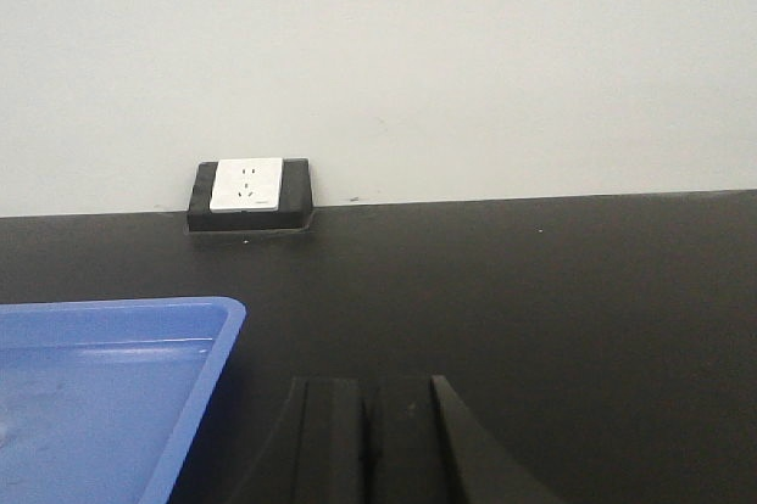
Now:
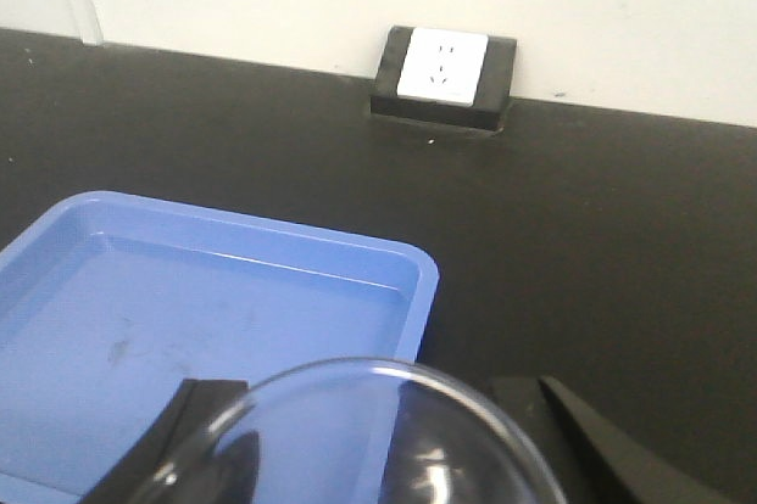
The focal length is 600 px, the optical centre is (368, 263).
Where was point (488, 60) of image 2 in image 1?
[285, 174]
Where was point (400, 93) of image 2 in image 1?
[212, 208]
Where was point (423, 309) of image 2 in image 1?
[228, 336]
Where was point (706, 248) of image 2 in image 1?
[476, 272]
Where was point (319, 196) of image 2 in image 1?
[137, 291]
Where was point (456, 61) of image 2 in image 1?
[258, 178]
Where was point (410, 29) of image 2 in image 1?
[215, 162]
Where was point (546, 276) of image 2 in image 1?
[347, 309]
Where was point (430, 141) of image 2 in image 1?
[245, 241]
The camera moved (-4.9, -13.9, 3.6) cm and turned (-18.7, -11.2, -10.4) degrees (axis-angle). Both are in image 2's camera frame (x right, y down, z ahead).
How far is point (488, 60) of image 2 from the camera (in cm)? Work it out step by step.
In image 1: (285, 174)
Lens distortion: small
Without the rotation = (285, 174) rotated by (18.7, 11.2, 10.4) degrees = (439, -47)
Shift in y = -47 - 60 = -107 px
Pixels from centre = -47 - 263 = -310 px
Depth = (focal length × move down - pixels from centre × move ahead) / shift = (600 × (-13.9) - (-310) × 3.6) / (-107) = (-8340 - (-1116)) / (-107) = -7224 / (-107) = 67.5 cm
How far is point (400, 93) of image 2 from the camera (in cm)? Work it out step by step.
In image 1: (212, 208)
Lens distortion: small
Without the rotation = (212, 208) rotated by (18.7, 11.2, 10.4) degrees = (356, -17)
Shift in y = -17 - 93 = -110 px
Pixels from centre = -17 - 263 = -280 px
Depth = (focal length × move down - pixels from centre × move ahead) / shift = (600 × (-13.9) - (-280) × 3.6) / (-110) = (-8340 - (-1008)) / (-110) = -7332 / (-110) = 66.7 cm
